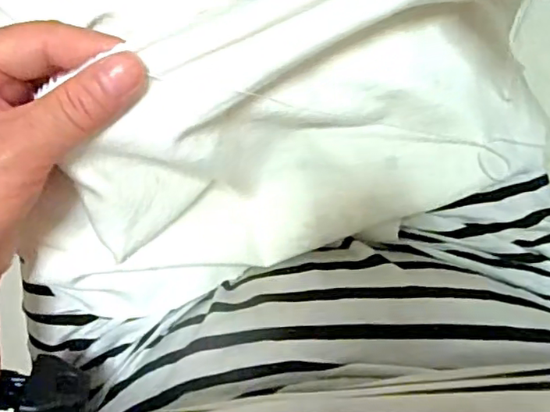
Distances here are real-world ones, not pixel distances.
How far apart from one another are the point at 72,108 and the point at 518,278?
24.8 cm

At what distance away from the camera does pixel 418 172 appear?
0.28 m

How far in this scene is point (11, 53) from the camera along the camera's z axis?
0.621 ft

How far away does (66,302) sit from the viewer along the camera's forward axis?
291 mm

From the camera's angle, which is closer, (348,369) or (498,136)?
(348,369)

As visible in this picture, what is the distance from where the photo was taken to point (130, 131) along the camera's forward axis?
0.705 ft

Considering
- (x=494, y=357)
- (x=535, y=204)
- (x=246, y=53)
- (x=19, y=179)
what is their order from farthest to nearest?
(x=535, y=204), (x=494, y=357), (x=246, y=53), (x=19, y=179)

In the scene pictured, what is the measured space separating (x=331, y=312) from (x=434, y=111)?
4.23 inches

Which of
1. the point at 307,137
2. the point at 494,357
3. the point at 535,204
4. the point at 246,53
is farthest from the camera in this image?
the point at 535,204

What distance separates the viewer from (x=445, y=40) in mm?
268

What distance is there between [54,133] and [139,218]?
0.07 metres

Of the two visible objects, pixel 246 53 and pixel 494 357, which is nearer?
pixel 246 53

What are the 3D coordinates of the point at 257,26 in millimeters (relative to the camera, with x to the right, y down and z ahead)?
(-7, -72, 213)

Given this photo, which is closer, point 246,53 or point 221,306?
point 246,53

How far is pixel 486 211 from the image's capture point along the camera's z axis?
30.0cm

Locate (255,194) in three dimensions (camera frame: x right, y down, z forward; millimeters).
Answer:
(-11, -7, 304)

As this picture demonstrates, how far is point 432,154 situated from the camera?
0.918 feet

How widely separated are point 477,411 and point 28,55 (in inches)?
7.62

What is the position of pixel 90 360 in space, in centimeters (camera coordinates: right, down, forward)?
(-10.0, 8.2, 29.7)

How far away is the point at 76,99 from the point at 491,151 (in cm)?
19.9

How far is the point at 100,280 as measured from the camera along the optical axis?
0.893ft

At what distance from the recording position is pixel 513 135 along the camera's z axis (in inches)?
11.44

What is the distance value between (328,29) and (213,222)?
0.12 meters
